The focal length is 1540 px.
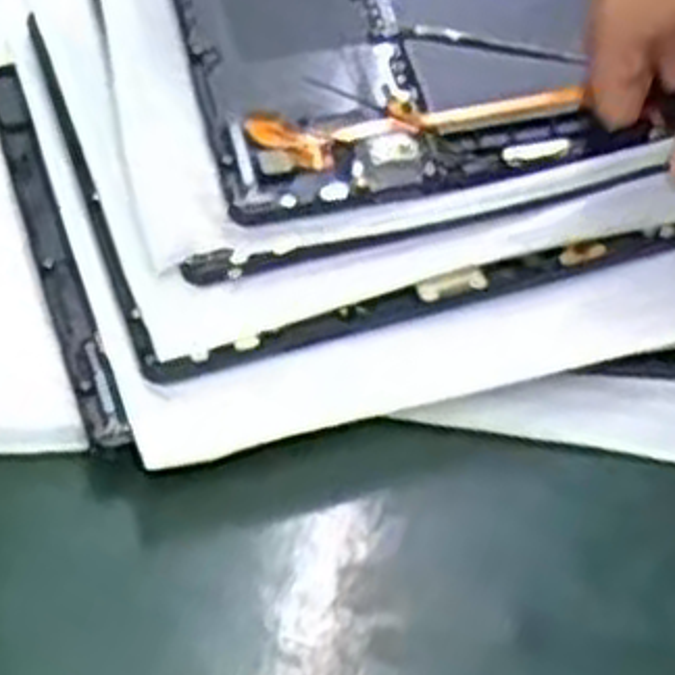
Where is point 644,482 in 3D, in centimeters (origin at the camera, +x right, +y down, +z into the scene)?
(8.5, 4.0, 44.6)

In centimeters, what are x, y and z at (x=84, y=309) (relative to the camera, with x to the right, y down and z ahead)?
(-7.5, -0.8, 45.2)

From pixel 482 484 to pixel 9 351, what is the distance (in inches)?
5.58

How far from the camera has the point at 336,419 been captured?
43.1cm

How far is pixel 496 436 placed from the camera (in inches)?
17.62

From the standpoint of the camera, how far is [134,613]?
411mm

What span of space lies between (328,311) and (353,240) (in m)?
0.023

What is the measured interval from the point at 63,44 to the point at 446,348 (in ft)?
0.539

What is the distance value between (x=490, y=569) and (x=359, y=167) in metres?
0.124

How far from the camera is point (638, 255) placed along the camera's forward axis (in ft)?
1.539

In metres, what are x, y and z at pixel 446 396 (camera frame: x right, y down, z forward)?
(0.030, 0.017, 0.443)

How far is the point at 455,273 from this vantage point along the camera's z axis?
17.84 inches

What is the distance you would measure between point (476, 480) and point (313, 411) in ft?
0.164

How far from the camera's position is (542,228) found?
0.461 metres

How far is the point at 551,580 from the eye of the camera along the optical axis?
1.390 ft

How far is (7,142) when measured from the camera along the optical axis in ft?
1.615

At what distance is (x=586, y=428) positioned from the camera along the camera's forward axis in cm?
44.9

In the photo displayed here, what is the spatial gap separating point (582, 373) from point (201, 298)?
0.111 metres
